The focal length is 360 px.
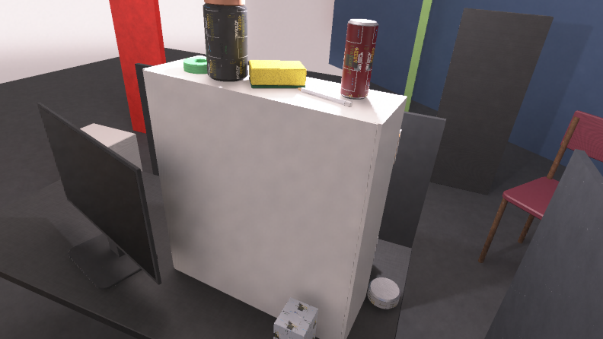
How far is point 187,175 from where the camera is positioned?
832mm

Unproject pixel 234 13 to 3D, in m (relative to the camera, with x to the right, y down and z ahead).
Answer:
(-0.121, -0.284, 0.657)

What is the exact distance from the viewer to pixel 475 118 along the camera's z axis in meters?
2.456

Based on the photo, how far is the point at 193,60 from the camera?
2.547 feet

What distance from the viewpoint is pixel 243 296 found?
0.932 metres

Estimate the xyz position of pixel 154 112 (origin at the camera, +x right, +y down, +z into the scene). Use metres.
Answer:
(-0.322, -0.124, 0.796)

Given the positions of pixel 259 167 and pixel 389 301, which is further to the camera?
pixel 389 301

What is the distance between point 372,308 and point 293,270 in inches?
11.27

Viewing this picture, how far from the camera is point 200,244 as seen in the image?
92.3 centimetres

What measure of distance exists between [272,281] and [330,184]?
33.2cm

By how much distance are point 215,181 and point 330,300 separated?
363mm

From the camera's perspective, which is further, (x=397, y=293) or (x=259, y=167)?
(x=397, y=293)

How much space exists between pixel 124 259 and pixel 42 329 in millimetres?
864

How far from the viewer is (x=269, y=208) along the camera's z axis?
2.480ft

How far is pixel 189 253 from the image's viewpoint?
965mm

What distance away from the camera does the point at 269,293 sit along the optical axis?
875 mm

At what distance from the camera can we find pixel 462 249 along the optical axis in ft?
6.932

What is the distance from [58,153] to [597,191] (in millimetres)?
1329

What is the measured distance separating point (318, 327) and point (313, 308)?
106 millimetres

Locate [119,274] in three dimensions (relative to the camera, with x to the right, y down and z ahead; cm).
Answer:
(-49.2, 28.7, 98.8)
